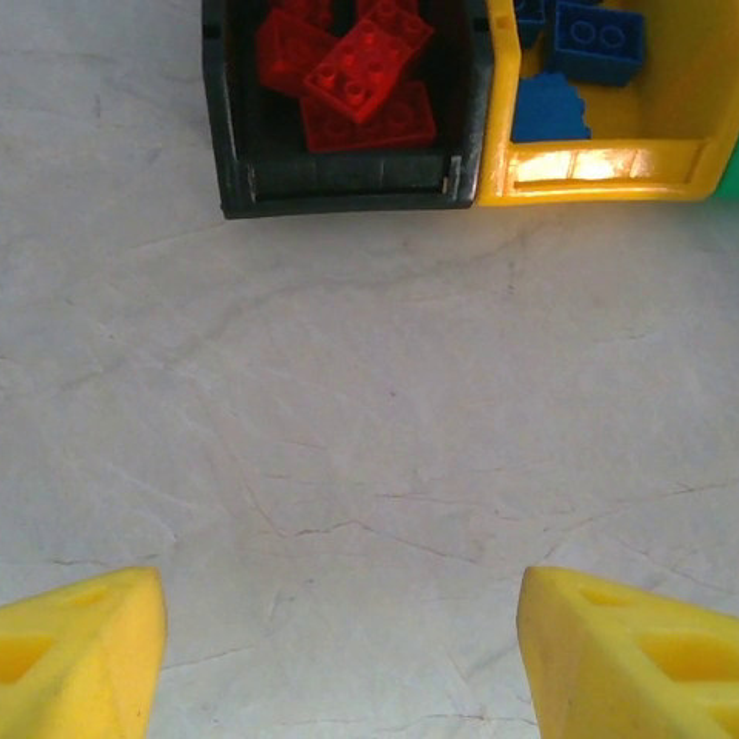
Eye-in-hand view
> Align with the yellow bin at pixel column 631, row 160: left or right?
right
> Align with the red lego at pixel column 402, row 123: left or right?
right
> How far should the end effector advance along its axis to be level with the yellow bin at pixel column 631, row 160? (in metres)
0.230 metres
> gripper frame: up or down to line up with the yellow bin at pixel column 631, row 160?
up
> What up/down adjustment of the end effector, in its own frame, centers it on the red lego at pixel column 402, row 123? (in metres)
up by 0.051 metres
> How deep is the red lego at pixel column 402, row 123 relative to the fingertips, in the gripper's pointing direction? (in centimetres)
25.6 centimetres
